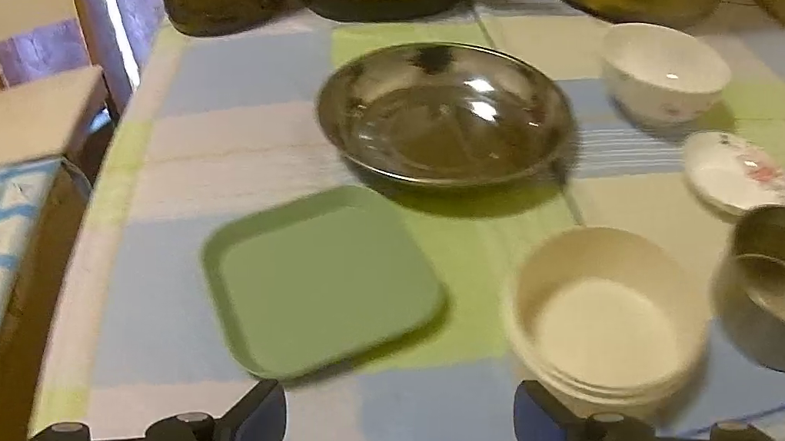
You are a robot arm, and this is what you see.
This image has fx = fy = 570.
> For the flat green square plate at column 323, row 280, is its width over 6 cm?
Yep.
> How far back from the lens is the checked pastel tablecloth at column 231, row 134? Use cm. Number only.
49.7
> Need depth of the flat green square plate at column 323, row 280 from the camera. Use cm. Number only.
38.3
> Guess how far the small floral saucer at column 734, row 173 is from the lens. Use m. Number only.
0.441
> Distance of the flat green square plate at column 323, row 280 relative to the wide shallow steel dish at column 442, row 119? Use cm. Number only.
19.7
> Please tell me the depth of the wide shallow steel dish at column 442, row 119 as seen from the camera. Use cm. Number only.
49.4
